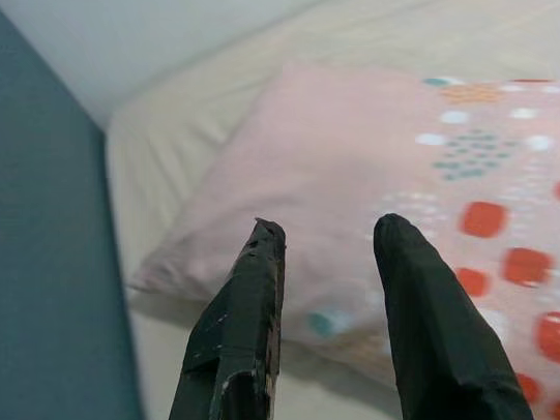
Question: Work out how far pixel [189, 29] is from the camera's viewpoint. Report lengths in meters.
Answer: 0.874 m.

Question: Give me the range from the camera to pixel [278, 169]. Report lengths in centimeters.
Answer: 43.3 cm.

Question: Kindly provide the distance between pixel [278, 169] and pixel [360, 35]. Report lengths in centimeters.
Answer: 50.0 cm.

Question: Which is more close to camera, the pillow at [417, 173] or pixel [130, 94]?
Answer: The pillow at [417, 173].

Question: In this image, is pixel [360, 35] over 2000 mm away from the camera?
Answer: No.

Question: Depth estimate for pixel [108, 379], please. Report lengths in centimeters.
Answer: 48.3 cm.

